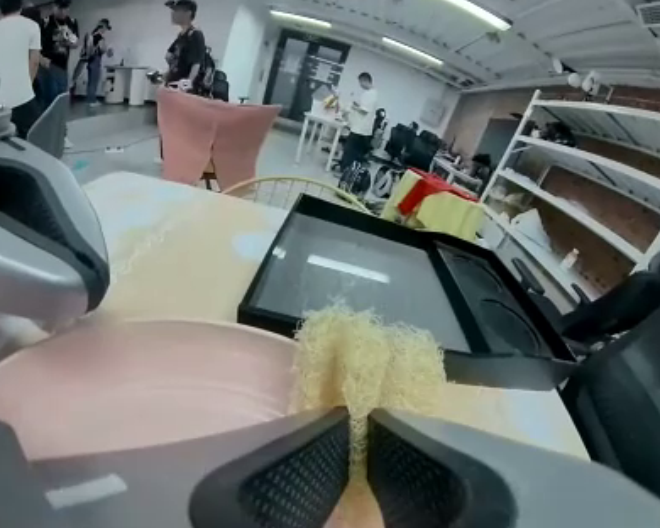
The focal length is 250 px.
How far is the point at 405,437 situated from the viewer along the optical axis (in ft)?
0.239

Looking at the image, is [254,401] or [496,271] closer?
[254,401]

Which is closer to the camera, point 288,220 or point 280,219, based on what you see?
point 288,220

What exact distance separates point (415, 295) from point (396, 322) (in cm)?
5.6

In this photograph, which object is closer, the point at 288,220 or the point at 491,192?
the point at 288,220

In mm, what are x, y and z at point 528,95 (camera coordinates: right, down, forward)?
(2739, -2484, 2682)

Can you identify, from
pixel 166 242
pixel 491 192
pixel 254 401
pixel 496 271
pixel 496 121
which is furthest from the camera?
pixel 496 121

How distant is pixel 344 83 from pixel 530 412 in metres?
6.190

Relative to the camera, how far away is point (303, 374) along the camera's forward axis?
120mm

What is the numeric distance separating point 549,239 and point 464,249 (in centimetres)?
234.7

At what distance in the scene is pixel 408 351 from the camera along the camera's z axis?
0.356ft

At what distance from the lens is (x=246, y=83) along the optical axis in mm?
4524

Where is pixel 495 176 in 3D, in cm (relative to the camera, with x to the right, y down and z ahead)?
(179.8, -100.1, 244.0)

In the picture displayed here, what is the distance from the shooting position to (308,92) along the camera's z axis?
5011 millimetres

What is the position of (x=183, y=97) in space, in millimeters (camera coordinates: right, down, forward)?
(-720, -807, 1064)

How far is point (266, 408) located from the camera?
0.121 m

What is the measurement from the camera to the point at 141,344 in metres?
0.115

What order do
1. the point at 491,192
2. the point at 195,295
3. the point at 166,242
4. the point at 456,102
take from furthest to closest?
the point at 456,102, the point at 491,192, the point at 166,242, the point at 195,295

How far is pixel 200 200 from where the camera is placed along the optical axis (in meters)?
0.315

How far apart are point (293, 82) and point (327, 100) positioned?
2217mm

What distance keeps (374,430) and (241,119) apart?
1.445m

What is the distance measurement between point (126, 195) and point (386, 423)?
37.3 cm

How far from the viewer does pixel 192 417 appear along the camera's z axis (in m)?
0.111
